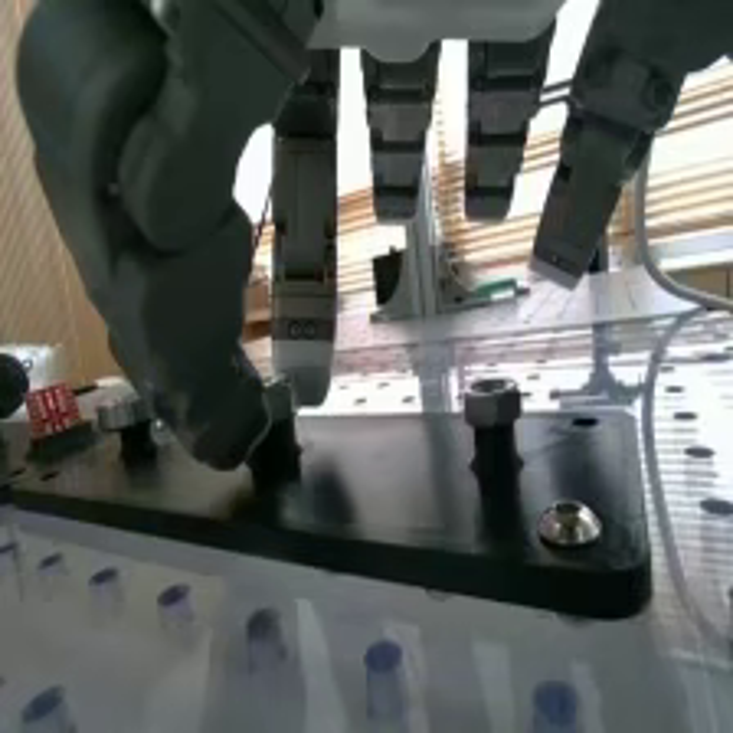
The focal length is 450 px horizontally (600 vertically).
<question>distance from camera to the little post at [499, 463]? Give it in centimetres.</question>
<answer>10.0 cm</answer>
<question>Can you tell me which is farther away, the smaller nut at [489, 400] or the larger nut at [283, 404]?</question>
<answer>the larger nut</answer>
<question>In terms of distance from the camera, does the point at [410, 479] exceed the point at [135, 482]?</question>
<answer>no</answer>
